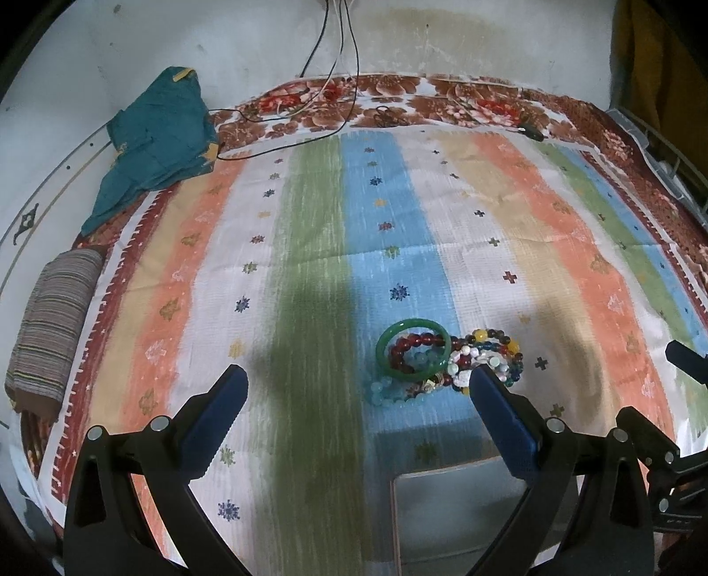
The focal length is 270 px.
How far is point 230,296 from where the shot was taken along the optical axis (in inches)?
12.65

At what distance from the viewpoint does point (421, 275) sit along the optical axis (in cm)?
32.3

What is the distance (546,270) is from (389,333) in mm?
238

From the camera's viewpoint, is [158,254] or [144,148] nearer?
[158,254]

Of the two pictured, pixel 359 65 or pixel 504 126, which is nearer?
pixel 504 126

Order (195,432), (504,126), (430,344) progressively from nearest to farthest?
(195,432)
(430,344)
(504,126)

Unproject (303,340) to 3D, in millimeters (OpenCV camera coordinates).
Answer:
(-58, 51, 283)

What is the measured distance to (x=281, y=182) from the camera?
46.5 cm

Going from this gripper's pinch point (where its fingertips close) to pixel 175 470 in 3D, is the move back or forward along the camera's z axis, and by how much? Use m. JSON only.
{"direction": "back", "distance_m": 0.081}

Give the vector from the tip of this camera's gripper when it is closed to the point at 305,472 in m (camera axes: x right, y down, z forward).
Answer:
(-0.047, 0.125, 0.071)

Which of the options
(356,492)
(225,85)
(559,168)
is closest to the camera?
(356,492)

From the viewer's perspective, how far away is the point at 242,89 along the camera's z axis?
27.13 inches

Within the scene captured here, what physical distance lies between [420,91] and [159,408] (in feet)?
3.204

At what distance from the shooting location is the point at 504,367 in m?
0.247

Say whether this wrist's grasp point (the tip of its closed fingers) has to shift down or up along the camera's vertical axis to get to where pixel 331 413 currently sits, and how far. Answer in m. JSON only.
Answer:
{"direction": "down", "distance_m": 0.078}

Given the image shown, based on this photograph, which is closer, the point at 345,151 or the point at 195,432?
the point at 195,432

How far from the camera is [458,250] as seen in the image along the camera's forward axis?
339 mm

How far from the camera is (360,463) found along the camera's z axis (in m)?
0.207

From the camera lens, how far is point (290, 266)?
0.345 meters

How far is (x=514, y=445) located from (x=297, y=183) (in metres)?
0.491

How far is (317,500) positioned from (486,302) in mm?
272

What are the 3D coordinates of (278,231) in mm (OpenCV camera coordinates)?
(-121, -92, 388)

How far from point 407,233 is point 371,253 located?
2.44 inches

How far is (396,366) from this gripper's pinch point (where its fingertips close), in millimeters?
139

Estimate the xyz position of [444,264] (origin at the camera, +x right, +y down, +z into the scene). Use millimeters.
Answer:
(108, -35, 327)

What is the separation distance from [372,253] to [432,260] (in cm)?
7.7

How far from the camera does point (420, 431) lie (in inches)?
8.77
